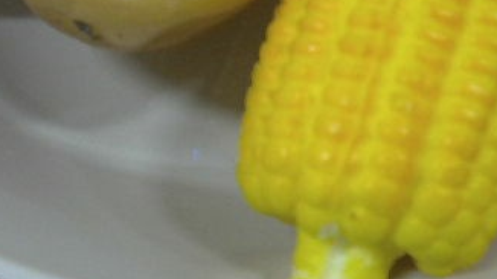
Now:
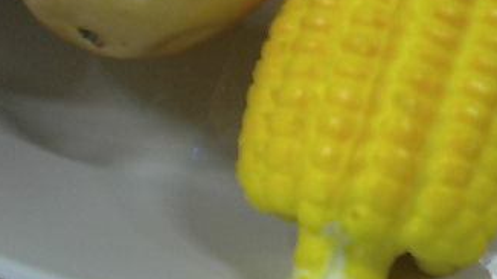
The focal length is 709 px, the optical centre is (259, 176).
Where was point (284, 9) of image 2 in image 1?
moved
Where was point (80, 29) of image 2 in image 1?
moved
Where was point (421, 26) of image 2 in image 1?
moved
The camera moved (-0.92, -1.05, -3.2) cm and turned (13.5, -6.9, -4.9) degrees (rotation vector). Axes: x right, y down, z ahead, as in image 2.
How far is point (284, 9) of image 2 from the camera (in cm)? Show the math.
Same point in image 1: it moved, so can't triangulate
Depth ≈ 13.6 cm
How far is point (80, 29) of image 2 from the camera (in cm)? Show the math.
Same point in image 1: it moved, so can't triangulate
Depth ≈ 14.0 cm
